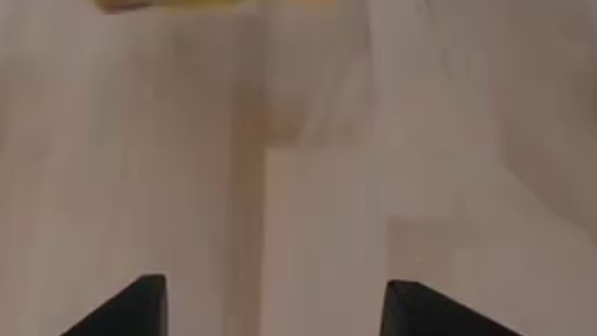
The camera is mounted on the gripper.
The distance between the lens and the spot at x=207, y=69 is 330 mm.
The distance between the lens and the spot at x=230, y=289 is 263 mm.
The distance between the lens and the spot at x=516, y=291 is 260 mm.
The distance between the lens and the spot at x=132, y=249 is 274 mm.
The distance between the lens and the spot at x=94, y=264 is 271 mm.
